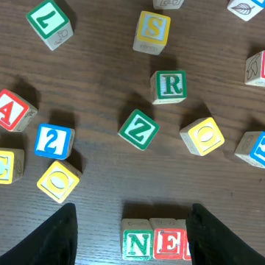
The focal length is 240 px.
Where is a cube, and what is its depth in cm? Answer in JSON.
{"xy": [10, 110], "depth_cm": 21.8}
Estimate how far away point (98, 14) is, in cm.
25.7
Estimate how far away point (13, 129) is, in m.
0.219
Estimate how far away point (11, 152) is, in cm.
21.7
